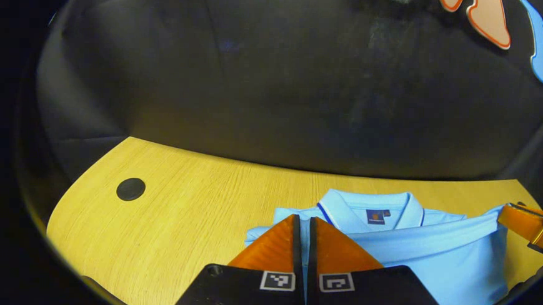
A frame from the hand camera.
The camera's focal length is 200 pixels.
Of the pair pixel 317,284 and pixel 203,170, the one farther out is pixel 203,170.
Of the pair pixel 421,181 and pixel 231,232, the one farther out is pixel 421,181.
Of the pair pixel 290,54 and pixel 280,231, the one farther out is pixel 290,54.
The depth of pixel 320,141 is 27.2 cm.
